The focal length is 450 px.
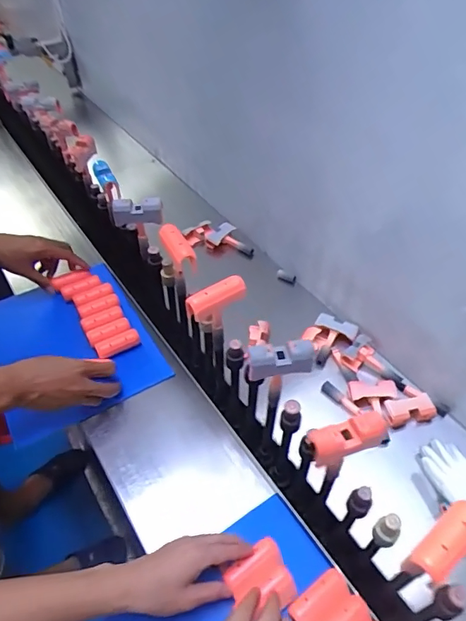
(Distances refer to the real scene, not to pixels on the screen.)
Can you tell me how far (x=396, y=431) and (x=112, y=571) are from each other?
1.530 feet

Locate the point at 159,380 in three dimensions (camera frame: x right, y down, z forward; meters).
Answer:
(-0.125, 0.119, 0.775)

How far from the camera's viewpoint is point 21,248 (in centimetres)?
80.1

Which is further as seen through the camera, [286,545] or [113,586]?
[286,545]

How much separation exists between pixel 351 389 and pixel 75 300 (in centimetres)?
52.4

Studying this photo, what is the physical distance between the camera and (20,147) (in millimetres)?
1284

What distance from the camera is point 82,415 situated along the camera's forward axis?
2.290ft

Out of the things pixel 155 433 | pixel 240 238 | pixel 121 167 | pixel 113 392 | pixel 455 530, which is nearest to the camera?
pixel 455 530

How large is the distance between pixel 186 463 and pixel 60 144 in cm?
65.8

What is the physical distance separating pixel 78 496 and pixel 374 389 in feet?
3.68

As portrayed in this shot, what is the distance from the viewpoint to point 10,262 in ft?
2.67

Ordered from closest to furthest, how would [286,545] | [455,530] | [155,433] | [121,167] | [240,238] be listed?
[455,530] → [286,545] → [155,433] → [240,238] → [121,167]

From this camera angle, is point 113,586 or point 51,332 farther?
point 51,332

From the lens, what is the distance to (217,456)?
2.786 ft

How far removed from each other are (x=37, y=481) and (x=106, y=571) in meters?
1.00

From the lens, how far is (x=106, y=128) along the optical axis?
141.7cm

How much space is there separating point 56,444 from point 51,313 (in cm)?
89.1

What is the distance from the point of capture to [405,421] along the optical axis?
731 mm

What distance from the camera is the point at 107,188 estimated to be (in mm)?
733

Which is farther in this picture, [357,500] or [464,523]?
[357,500]

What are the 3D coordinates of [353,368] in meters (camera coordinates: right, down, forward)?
(0.210, 0.102, 0.791)

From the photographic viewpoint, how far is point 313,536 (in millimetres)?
626

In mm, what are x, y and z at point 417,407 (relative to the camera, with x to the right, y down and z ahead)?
(292, 154, 717)
